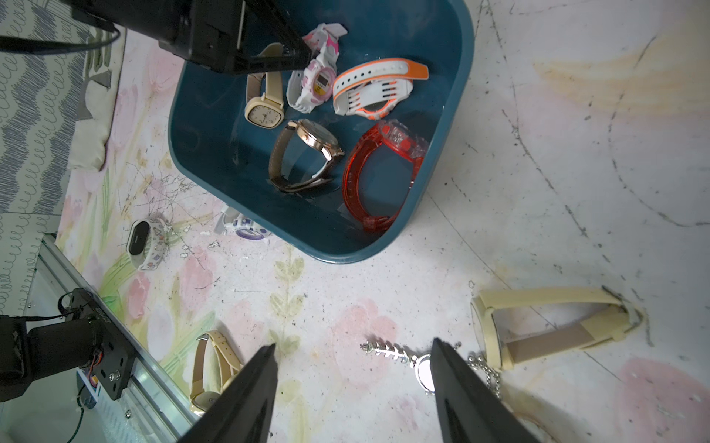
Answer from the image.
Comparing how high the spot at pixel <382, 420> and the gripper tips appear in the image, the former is lower.
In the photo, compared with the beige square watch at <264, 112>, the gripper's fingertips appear lower.
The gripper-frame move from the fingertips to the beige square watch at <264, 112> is 3.3 in left, 2.6 in up and 7.4 in forward.
